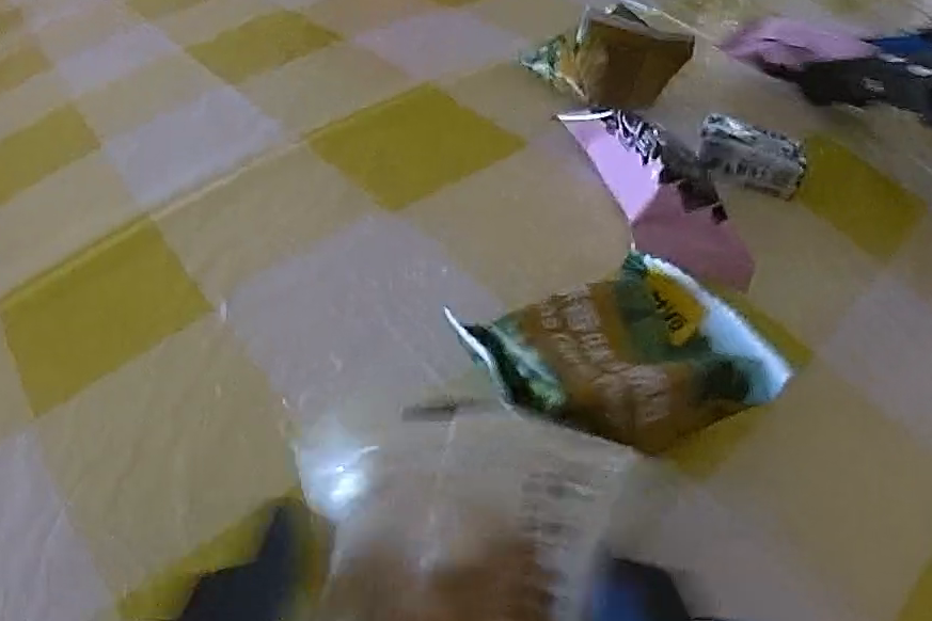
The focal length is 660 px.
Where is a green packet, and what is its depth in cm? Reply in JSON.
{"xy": [637, 363], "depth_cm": 12.8}
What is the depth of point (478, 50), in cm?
25.2
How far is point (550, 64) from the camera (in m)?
0.23
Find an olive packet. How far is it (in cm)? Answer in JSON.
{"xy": [616, 64], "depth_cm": 19.9}
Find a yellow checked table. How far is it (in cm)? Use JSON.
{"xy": [66, 251], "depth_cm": 18.1}
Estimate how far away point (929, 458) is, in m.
0.13
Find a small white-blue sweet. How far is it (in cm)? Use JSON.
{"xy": [755, 155], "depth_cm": 18.9}
